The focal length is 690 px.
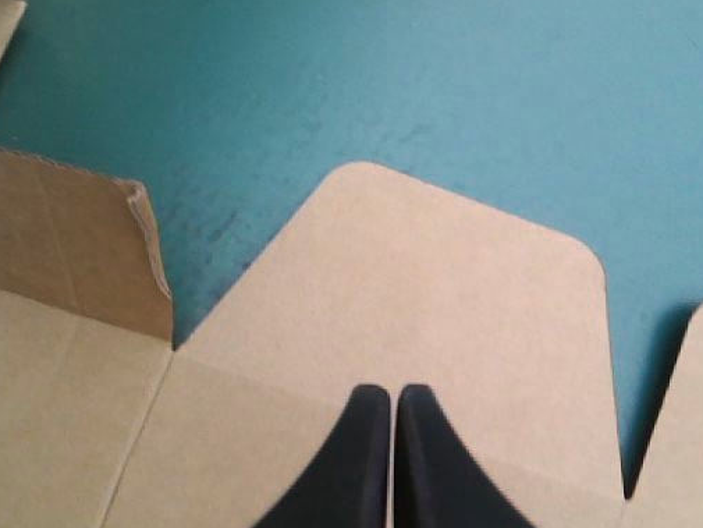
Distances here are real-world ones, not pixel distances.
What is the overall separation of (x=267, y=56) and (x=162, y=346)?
0.12 m

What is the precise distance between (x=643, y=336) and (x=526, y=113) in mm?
107

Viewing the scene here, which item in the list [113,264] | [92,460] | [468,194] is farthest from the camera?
[468,194]

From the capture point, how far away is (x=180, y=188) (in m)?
0.27

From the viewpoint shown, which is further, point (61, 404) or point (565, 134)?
point (565, 134)

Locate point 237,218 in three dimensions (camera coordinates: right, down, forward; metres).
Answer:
(-0.045, -0.018, 0.272)

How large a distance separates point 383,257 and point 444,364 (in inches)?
1.94

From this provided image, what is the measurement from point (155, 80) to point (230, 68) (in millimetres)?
30

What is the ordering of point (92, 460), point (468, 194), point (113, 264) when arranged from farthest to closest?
point (468, 194), point (92, 460), point (113, 264)

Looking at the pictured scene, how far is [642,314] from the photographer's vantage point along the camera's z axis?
286 mm

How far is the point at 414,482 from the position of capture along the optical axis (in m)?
0.09

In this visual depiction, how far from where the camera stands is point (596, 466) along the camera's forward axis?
0.894 feet

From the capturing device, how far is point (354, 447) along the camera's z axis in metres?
0.10

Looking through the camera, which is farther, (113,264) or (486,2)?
(486,2)

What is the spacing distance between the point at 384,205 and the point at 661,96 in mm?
139

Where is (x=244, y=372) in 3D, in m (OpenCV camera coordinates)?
(-0.040, 0.041, 0.262)

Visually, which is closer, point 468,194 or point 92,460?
point 92,460

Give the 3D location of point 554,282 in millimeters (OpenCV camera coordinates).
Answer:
(85, 8, 284)

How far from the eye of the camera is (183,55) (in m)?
0.28

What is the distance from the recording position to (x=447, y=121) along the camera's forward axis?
0.954 ft

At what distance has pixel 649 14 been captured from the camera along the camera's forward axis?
313 mm

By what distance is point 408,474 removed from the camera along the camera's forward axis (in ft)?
0.30

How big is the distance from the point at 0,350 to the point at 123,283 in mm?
67
